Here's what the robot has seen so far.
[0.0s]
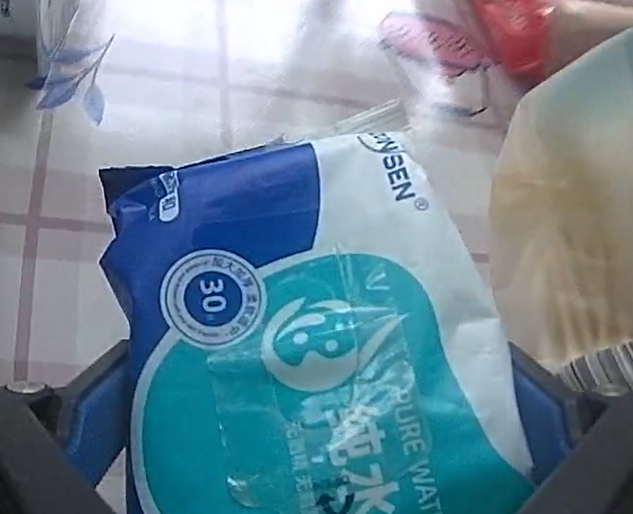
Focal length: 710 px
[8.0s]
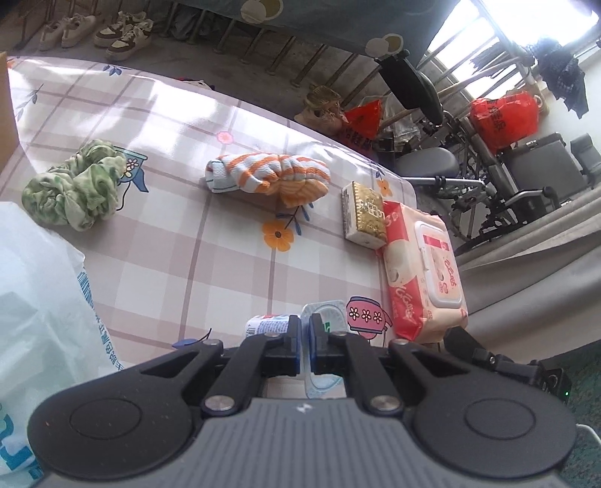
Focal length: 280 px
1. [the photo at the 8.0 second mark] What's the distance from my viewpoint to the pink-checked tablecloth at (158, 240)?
20.7 centimetres
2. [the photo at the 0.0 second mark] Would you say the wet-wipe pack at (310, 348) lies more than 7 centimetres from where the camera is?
yep
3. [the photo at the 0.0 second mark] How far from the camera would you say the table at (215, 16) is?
31.9 centimetres
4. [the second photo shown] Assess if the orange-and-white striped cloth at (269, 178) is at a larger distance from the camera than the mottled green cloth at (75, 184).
yep
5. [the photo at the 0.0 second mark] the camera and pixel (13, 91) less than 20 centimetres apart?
nope
